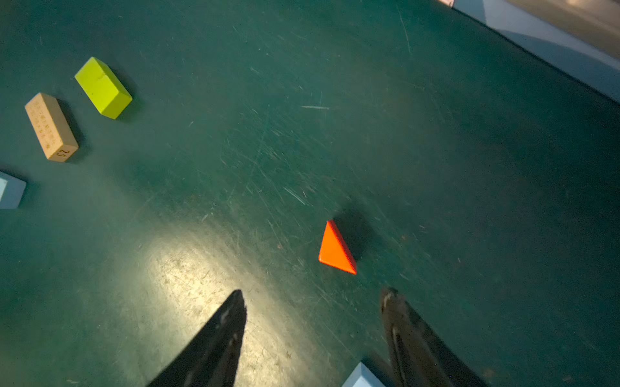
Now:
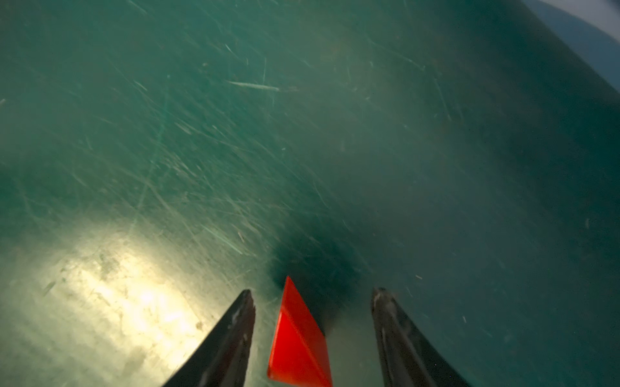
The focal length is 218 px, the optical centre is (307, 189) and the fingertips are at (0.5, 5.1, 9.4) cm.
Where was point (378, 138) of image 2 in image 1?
[392, 135]
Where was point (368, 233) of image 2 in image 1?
[385, 195]
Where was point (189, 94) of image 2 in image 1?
[279, 114]
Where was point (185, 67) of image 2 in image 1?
[277, 99]
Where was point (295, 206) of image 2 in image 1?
[337, 177]
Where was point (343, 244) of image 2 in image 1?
[368, 202]
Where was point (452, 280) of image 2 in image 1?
[448, 230]
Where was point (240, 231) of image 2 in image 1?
[304, 191]
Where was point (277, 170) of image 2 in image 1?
[327, 155]
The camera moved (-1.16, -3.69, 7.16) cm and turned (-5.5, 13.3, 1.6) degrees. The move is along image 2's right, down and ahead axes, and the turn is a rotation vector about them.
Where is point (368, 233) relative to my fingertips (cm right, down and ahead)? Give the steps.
In image 1: (385, 195)
Lens distortion: small
Without the rotation = (385, 195) rotated by (5.5, -13.3, -1.6) degrees = (331, 173)
Disparity in y = 173 - 233 = -60 px
Pixels from centre = 173 - 189 = -16 px
Depth = (focal length × move down - pixels from centre × move ahead) / disparity = (218 × (-3.69) - (-16) × 7.16) / (-60) = (-804.42 - (-114.56)) / (-60) = -689.86 / (-60) = 11.5 cm
Right of the camera = (x - centre x) × depth / focal length = (368 - 307) × 11.5 / 218 = 3.2 cm
Down from the camera = (y - centre y) × depth / focal length = (233 - 189) × 11.5 / 218 = 2.3 cm
From the fingertips = (right, down, depth) - fingertips = (3.2, 2.3, 11.5) - (0.5, 5.1, 9.4) = (2.7, -2.8, 2.1) cm
Is that point where the fingertips would close? no
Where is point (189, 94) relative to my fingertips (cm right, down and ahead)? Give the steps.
In image 1: (279, 114)
Lens distortion: small
Without the rotation = (279, 114) rotated by (5.5, -13.3, -1.6) degrees = (220, 86)
Disparity in x = 220 - 189 = 31 px
Pixels from centre = 220 - 307 = -87 px
Depth = (focal length × move right - pixels from centre × move ahead) / disparity = (218 × (-1.16) - (-87) × 7.16) / 31 = (-252.88 - (-622.92)) / 31 = 370.04 / 31 = 11.9 cm
Right of the camera ≈ -6.5 cm
Down from the camera ≈ -4.8 cm
From the fingertips = (right, down, depth) - fingertips = (-6.5, -4.8, 11.9) - (0.5, 5.1, 9.4) = (-7.0, -9.9, 2.5) cm
Is that point where the fingertips would close? no
